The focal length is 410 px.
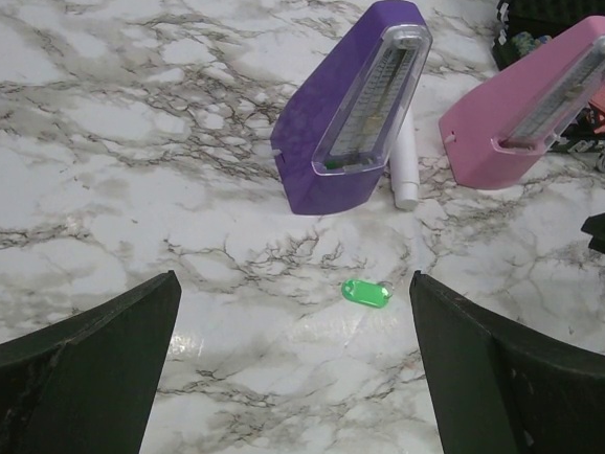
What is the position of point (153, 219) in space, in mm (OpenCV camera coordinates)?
(-138, -7, 382)

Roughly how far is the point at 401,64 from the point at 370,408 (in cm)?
29.1

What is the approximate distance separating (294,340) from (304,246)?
9.4cm

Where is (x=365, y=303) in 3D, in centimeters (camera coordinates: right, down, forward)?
(6.3, 7.6, 40.3)

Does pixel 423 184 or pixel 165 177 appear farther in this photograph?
pixel 423 184

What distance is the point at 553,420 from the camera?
0.203 feet

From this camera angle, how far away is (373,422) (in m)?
0.36

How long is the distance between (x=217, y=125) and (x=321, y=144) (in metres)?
0.14

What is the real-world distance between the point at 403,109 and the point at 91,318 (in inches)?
12.47

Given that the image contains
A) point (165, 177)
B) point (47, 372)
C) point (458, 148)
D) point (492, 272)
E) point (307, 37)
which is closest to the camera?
point (47, 372)

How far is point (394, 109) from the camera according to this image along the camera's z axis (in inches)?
13.77

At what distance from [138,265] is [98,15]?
0.30m

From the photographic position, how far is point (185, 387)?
33.1cm

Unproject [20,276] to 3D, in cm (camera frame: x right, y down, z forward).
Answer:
(-22.8, 4.0, 33.2)

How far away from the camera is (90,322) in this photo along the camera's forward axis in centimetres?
9.7

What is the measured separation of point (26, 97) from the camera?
398 millimetres

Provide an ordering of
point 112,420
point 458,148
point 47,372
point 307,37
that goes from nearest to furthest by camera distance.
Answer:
1. point 47,372
2. point 112,420
3. point 458,148
4. point 307,37

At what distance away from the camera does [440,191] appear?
1.620ft

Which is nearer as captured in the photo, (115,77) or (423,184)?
(115,77)

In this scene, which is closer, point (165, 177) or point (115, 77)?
point (165, 177)

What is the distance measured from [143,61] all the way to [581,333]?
587 millimetres

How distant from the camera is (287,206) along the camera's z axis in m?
0.43

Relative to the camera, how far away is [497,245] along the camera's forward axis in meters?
0.48
